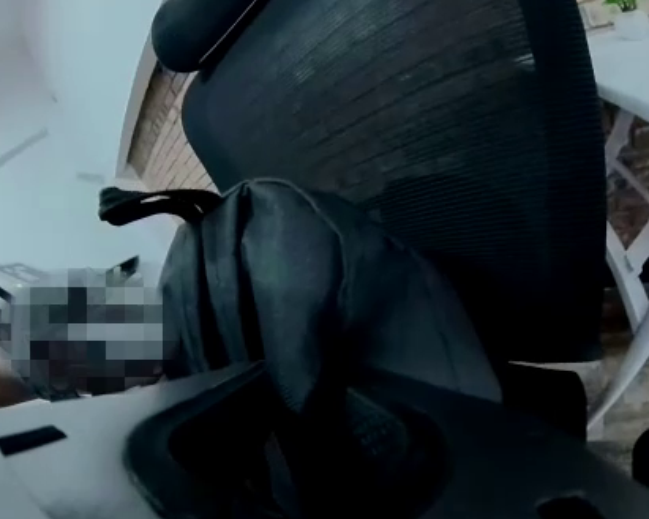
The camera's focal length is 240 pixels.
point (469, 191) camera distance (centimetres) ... 17.5
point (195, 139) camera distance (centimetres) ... 34.3
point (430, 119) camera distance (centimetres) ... 17.0
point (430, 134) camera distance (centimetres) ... 17.7
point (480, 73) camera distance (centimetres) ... 12.8
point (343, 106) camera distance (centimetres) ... 20.5
